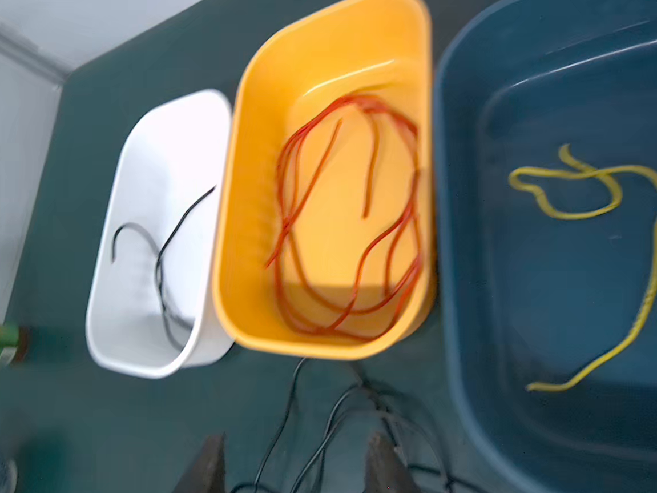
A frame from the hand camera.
Judging by the picture, is the yellow bin located at (361,46) right of the gripper or left of it?
Right.
Can you say whether the gripper must move left to come in line with the white bin located at (170,168), which is not moving?
Yes.
Compared with the white bin located at (170,168), which side is the dark blue plastic tub located at (653,60) on in the image, left or right?
Right.
Looking at the photo, should the gripper move up or down to increase its distance from the dark blue plastic tub located at (653,60)?
Down.
does moving the dark blue plastic tub located at (653,60) to the white bin located at (170,168) mean bringing it closer to the camera or farther from the camera?
Farther.
